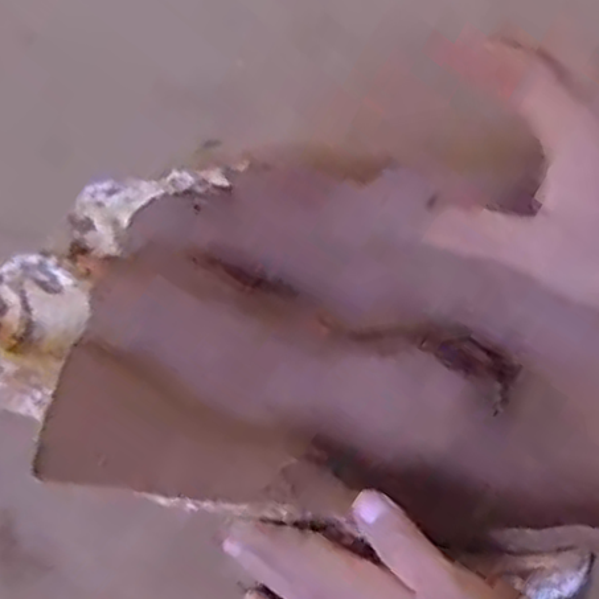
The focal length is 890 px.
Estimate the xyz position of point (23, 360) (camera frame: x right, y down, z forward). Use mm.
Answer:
(-146, 35, 503)

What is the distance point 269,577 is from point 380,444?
92mm

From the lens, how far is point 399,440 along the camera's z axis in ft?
1.579

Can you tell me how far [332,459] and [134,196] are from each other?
20.1cm

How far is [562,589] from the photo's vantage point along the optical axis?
1.354 feet

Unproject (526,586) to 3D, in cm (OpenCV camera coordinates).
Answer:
(11.2, 14.2, 41.6)

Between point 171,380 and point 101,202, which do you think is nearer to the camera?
point 171,380

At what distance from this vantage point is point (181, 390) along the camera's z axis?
49.8cm

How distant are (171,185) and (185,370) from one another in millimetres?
117

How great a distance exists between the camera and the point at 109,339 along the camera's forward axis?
0.503 metres

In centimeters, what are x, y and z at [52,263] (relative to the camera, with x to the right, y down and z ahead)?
(-13.6, -1.7, 53.4)

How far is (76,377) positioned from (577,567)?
281 millimetres

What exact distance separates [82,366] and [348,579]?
7.29 inches

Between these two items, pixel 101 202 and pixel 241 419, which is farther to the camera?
pixel 101 202

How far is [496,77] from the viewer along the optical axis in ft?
4.767

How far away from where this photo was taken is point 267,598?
46.6 cm

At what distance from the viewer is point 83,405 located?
0.483 meters

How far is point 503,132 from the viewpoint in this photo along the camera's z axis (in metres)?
1.525

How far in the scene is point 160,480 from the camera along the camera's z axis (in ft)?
1.546

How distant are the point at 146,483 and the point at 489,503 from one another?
0.184m
